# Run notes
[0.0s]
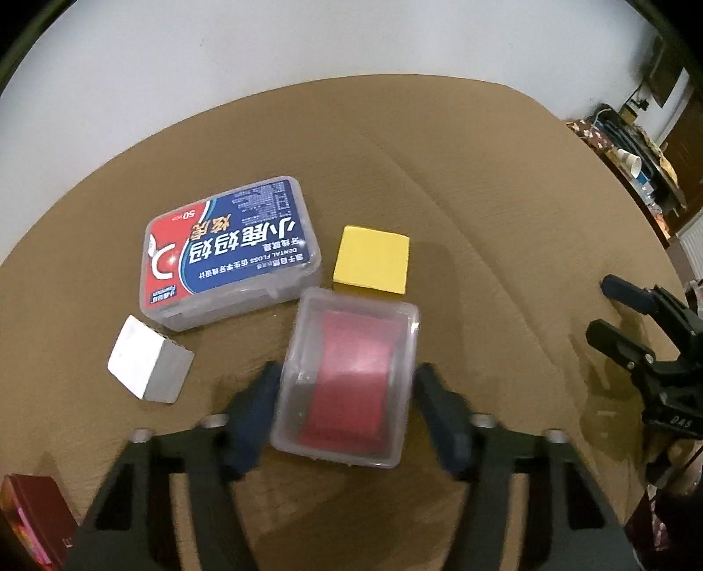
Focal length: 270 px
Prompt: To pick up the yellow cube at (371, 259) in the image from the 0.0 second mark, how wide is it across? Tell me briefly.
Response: I'd estimate 2.7 cm.

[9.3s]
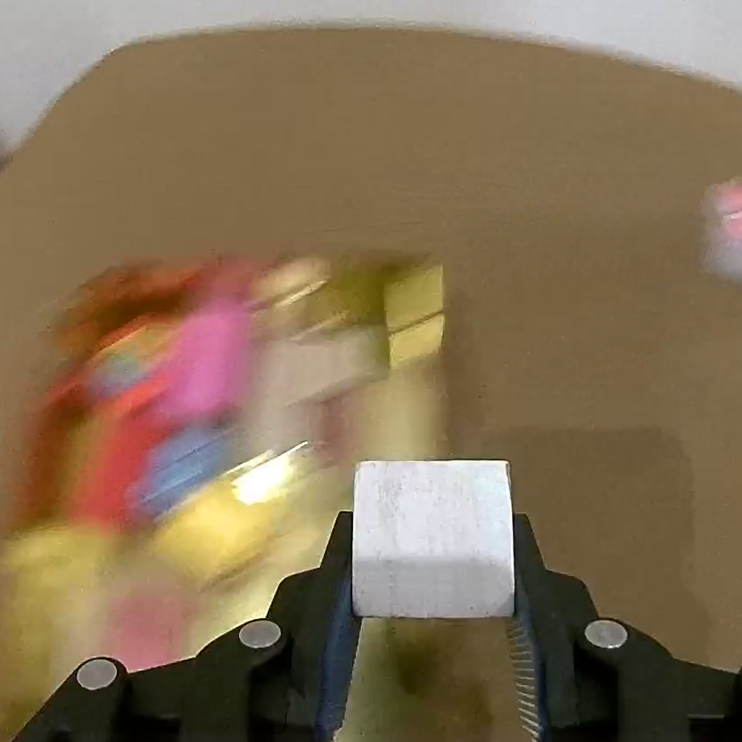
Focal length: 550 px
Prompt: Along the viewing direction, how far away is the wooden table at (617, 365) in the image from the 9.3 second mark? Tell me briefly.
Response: 26.1 cm, roughly.

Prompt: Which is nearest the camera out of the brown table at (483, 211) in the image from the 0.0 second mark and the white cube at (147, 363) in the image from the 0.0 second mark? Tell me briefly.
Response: That's the white cube.

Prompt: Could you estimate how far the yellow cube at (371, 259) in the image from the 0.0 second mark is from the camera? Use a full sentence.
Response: The camera is 10.0 cm from the yellow cube at (371, 259) in the image from the 0.0 second mark.

